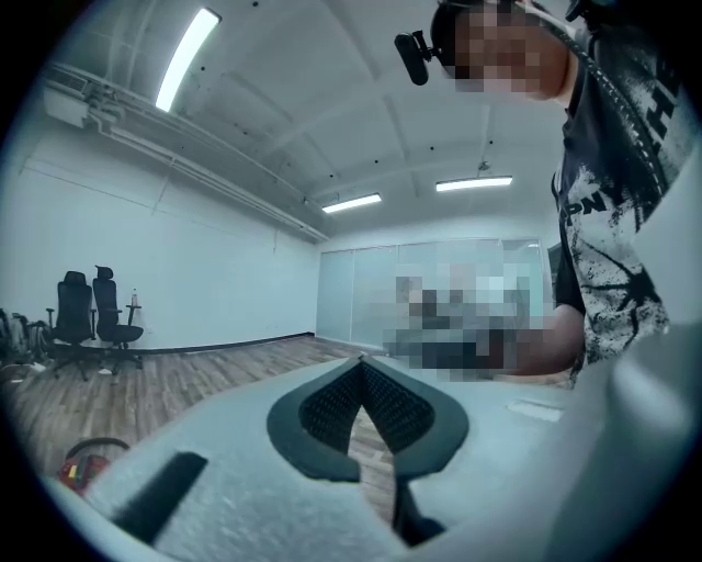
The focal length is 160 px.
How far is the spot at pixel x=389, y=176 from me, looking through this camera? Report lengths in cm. 296.8 centimetres
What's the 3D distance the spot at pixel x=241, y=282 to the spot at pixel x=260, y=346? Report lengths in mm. 1366 millimetres
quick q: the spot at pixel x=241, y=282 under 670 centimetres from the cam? Yes
